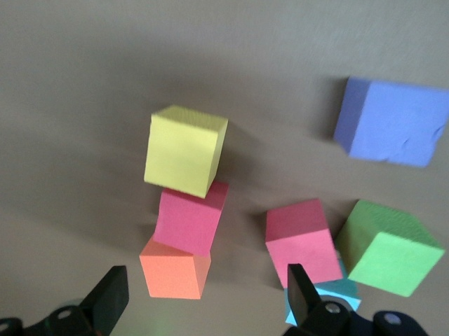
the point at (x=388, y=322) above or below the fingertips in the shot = below
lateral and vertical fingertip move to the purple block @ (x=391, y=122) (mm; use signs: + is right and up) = [135, 89]
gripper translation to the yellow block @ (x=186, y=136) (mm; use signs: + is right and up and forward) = [-22, 79, 74]
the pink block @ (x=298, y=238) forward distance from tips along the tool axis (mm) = 85
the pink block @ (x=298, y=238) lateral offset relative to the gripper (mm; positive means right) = 78
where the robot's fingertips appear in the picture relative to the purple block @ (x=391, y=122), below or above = below
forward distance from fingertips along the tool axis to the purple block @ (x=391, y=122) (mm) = 47
